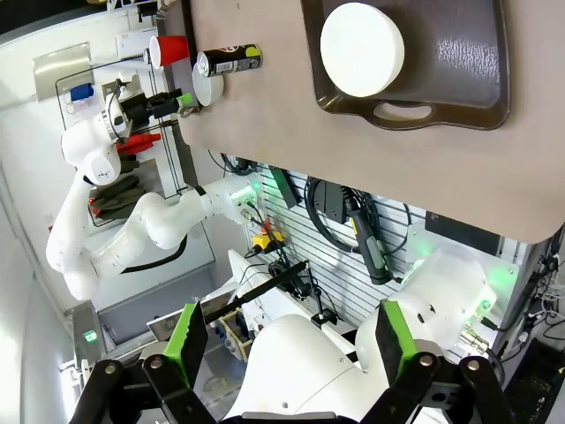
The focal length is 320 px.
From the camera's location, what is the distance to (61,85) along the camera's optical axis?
2.719m

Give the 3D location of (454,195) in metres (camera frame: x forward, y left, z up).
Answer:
(0.355, -0.205, 0.029)

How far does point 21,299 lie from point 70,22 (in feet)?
10.129

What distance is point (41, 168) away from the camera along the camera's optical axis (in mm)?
2987

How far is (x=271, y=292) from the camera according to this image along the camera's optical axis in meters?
1.200

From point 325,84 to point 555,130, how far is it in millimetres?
321

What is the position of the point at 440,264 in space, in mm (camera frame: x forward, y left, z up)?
(521, -272, -80)

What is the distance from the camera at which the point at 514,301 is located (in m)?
0.479

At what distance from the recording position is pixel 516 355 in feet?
3.888

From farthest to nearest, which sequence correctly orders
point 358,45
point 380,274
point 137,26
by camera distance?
point 137,26
point 380,274
point 358,45

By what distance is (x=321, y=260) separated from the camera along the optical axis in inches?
37.63

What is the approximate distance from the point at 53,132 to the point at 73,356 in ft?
9.495

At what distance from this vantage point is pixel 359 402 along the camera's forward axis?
0.352 m

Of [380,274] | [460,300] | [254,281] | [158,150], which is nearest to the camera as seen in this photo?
[460,300]

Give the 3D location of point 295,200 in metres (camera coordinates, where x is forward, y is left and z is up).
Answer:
(0.923, -0.024, 0.053)

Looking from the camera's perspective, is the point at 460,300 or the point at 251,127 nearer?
the point at 460,300

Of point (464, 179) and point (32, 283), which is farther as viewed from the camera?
point (32, 283)

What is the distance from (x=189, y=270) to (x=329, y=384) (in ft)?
14.619

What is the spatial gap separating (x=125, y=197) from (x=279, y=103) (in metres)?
4.051

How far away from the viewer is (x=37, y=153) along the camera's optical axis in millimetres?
2889

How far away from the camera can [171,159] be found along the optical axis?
4298 millimetres

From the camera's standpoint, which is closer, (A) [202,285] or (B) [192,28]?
(B) [192,28]

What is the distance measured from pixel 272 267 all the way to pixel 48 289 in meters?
4.028
